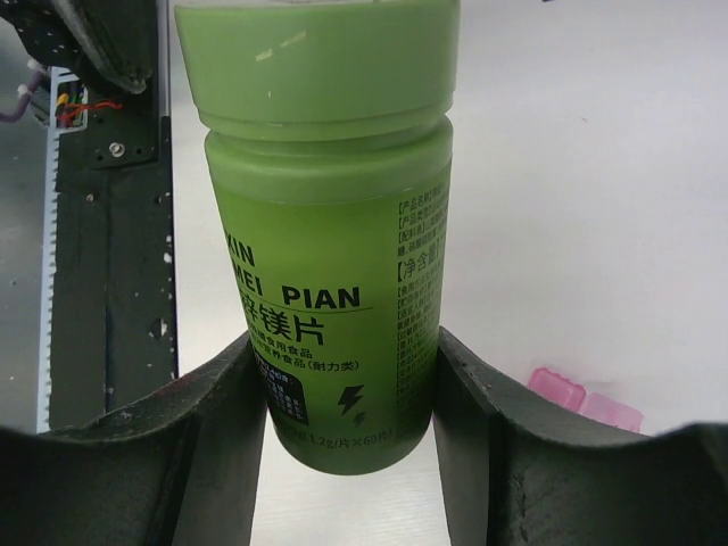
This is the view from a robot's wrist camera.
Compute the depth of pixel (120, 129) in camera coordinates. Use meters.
0.434 meters

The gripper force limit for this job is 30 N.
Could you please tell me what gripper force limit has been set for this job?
The gripper force limit is 30 N.

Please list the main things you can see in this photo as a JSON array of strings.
["green bottle with a lid", "black gripper fingers", "pink objects", "white surface", "black rail", "coloured wires"]

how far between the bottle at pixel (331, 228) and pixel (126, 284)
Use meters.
0.395 meters

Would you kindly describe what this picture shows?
A black gripper is around a green lidded bottle with Chinese text on its label, above a white surface with small pink objects on it.

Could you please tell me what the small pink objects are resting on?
The white surface

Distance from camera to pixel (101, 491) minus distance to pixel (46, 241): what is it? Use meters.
-0.373 meters

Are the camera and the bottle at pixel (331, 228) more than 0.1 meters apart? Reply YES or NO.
NO

